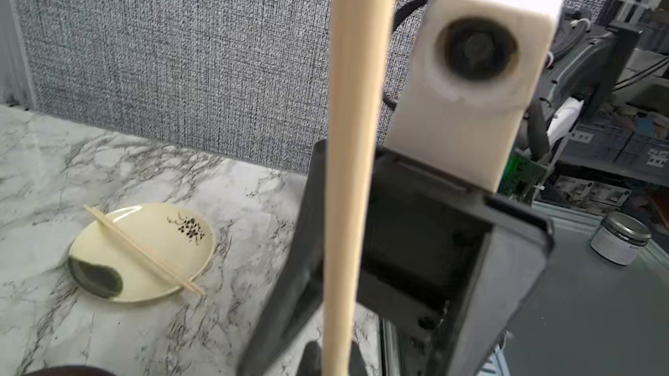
The straight-line distance between the gripper tips and the cream plate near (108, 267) is 35.6 centimeters.
